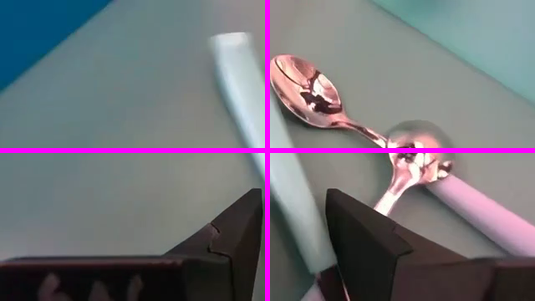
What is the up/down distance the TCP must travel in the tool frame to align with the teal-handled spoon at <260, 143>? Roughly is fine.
Jog 0.02 m up.
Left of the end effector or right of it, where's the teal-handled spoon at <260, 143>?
Left, judging by the image.
